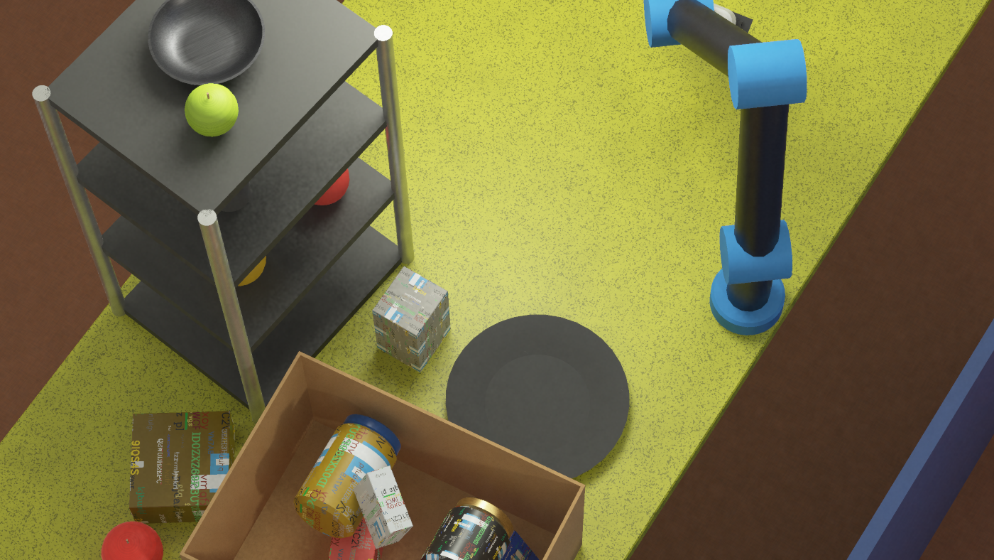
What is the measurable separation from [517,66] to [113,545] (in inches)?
35.76

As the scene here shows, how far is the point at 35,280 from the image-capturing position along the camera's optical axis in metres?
4.42

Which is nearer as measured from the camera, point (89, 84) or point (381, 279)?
point (89, 84)

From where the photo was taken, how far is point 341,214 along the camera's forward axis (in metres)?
3.19

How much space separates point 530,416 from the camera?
3283 mm

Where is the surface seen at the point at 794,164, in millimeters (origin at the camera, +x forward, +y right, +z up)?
(3445, 417, 162)

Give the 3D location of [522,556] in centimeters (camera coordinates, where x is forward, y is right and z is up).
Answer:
(313.9, 3.3, -35.3)

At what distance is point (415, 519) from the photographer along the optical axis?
322.4cm

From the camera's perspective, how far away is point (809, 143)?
11.348 feet

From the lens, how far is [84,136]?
4544mm

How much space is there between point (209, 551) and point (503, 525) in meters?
0.37

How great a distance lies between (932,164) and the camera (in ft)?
14.75

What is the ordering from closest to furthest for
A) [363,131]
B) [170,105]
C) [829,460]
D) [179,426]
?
[170,105] < [363,131] < [179,426] < [829,460]

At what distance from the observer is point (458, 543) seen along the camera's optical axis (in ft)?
9.92

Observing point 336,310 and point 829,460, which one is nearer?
point 336,310

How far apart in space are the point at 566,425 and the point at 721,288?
0.28 meters

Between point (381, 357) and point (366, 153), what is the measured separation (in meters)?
0.32

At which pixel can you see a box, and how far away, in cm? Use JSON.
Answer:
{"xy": [383, 507], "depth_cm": 298.4}
